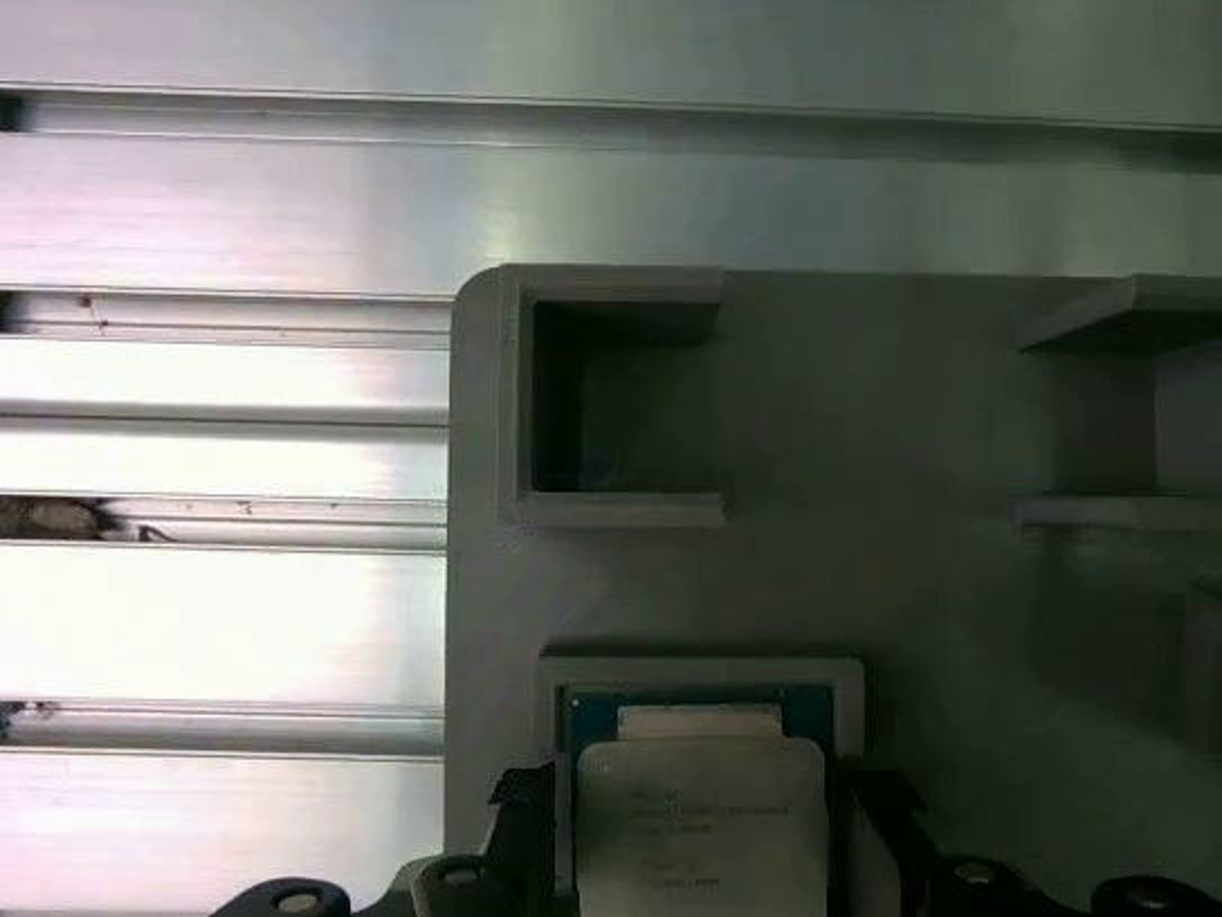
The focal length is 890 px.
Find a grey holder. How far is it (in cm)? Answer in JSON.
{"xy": [1198, 389], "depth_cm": 15.6}
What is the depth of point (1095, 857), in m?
0.167
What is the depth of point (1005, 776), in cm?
16.7
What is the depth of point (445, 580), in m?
0.171
